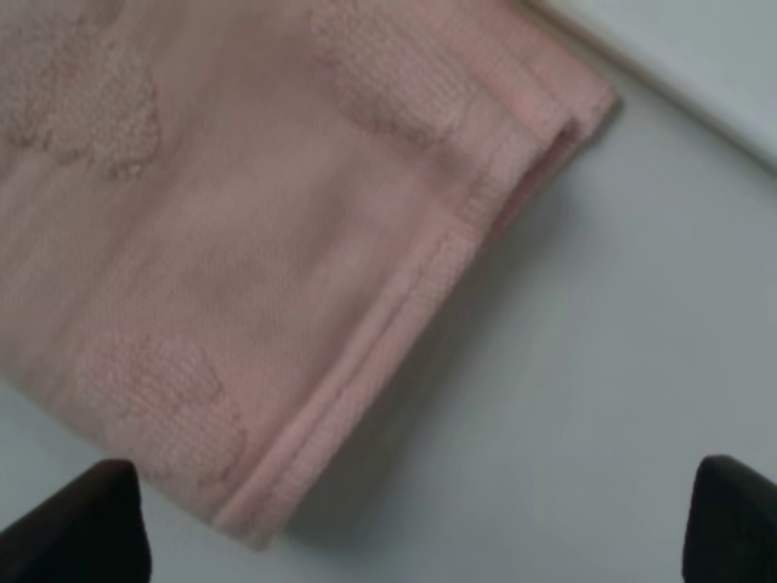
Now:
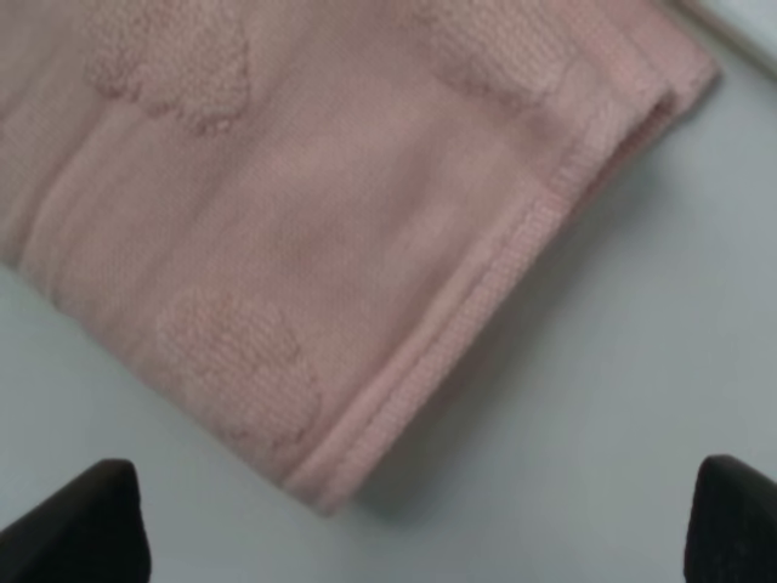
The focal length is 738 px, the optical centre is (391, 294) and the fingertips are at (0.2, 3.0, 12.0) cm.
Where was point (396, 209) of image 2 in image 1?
[312, 245]
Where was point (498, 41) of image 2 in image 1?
[401, 82]
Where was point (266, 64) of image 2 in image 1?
[175, 109]
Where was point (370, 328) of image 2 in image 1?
[292, 363]
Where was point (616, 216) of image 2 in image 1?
[531, 241]
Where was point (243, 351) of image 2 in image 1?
[164, 392]
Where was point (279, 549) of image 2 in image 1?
out of view
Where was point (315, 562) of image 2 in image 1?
out of view
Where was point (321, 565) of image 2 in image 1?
out of view
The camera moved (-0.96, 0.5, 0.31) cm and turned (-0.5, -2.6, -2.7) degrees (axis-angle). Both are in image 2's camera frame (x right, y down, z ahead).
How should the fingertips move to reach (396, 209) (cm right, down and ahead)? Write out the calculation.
Match in image 1: (312, 245)
Lens distortion: small
Corrected for the turn = (312, 245) rotated by (0.5, 2.6, 2.7) degrees = (348, 236)
Shift in x = 348 - 396 = -48 px
Pixels from centre = 348 - 391 = -43 px
Depth = (focal length × move right - pixels from centre × move ahead) / shift = (738 × (-0.96) - (-43) × 0.31) / (-48) = (-708.48 - (-13.33)) / (-48) = -695.15 / (-48) = 14.5 cm
Right of the camera = (x - centre x) × depth / focal length = (396 - 391) × 14.5 / 738 = 0.1 cm
Down from the camera = (y - centre y) × depth / focal length = (209 - 294) × 14.5 / 738 = -1.7 cm
From the fingertips = (right, down, depth) - fingertips = (0.1, -1.7, 14.5) - (0.2, 3.0, 12.0) = (-0.1, -4.7, 2.5) cm
Is that point where the fingertips would close? no
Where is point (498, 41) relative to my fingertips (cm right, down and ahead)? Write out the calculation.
Match in image 1: (401, 82)
Lens distortion: small
Corrected for the turn = (401, 82) rotated by (0.5, 2.6, 2.7) degrees = (445, 76)
Shift in x = 445 - 498 = -53 px
Pixels from centre = 445 - 391 = 54 px
Depth = (focal length × move right - pixels from centre × move ahead) / shift = (738 × (-0.96) - 54 × 0.31) / (-53) = (-708.48 - 16.74) / (-53) = -725.22 / (-53) = 13.7 cm
Right of the camera = (x - centre x) × depth / focal length = (498 - 391) × 13.7 / 738 = 2.0 cm
Down from the camera = (y - centre y) × depth / focal length = (41 - 294) × 13.7 / 738 = -4.7 cm
From the fingertips = (right, down, depth) - fingertips = (2.0, -4.7, 13.7) - (0.2, 3.0, 12.0) = (1.8, -7.7, 1.7) cm
Is that point where the fingertips would close? no
